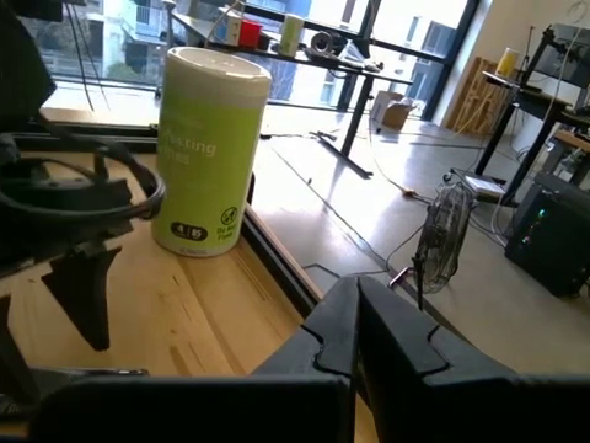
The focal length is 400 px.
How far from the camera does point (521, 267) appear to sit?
2517 mm

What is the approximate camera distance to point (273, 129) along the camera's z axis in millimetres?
3529

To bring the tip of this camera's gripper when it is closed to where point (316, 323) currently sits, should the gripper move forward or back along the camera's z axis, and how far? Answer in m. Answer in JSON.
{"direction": "back", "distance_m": 0.033}

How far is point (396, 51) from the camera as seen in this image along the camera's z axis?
436.7 cm

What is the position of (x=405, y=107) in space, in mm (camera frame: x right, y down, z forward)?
(1245, -1283, 4404)

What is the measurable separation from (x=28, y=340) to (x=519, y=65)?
12.573 feet

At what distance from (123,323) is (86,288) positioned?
72mm

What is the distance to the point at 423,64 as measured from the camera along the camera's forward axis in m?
4.773

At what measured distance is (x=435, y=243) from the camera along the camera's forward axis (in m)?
1.732

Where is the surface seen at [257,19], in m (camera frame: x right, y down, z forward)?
(-0.311, -1.702, 3.362)

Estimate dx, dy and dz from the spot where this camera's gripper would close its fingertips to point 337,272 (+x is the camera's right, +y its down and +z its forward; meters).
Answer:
(0.196, 0.236, 1.866)

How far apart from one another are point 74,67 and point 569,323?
3.854 m

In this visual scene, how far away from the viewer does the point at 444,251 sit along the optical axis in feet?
5.764

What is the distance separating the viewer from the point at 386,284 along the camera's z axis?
6.527 feet

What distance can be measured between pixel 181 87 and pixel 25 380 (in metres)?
0.265

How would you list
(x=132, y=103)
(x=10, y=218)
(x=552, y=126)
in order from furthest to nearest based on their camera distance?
(x=132, y=103), (x=552, y=126), (x=10, y=218)

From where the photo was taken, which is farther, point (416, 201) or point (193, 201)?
point (416, 201)

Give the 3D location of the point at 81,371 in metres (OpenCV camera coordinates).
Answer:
(-0.165, 0.116, 0.320)

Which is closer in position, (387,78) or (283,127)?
(387,78)

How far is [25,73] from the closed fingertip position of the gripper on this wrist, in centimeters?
20.9

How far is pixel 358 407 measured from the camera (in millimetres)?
347

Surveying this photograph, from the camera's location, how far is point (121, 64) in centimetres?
330.7

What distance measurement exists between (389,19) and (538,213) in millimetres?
2849

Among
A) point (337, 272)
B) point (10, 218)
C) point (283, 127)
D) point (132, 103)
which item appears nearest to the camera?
point (10, 218)

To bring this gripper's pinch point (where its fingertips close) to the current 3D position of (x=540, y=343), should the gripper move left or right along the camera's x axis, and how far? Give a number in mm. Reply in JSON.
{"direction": "right", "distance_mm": 1199}

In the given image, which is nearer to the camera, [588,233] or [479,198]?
[588,233]

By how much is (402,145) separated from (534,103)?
1.672m
